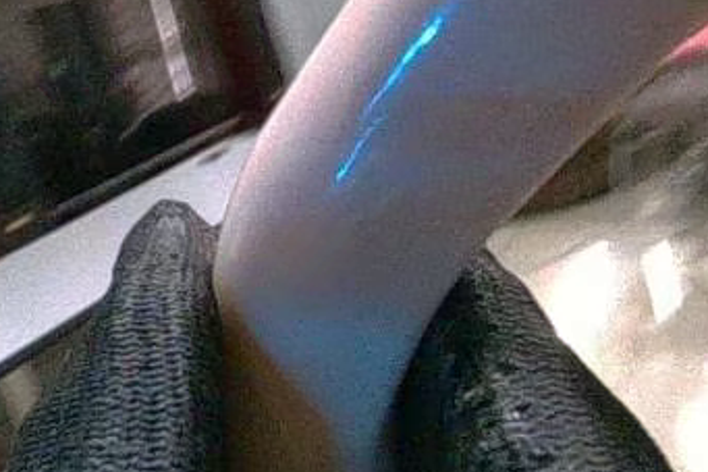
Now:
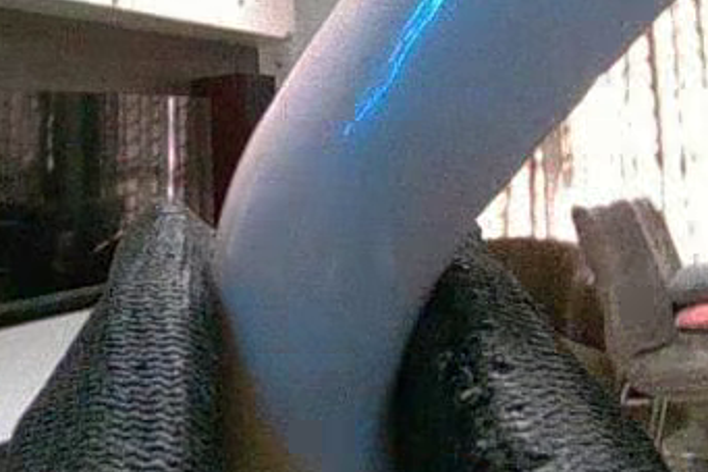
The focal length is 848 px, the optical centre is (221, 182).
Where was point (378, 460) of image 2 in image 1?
on the gripper
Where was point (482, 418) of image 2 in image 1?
on the gripper
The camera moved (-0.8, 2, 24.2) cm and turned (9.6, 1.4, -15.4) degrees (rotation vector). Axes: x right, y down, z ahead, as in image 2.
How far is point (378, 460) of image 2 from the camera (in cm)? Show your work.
Match in image 1: it moves with the camera, so can't triangulate
Depth by eye ≈ 8.0 cm
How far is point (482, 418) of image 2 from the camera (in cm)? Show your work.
Match in image 1: it moves with the camera, so can't triangulate
Depth by eye ≈ 6.4 cm
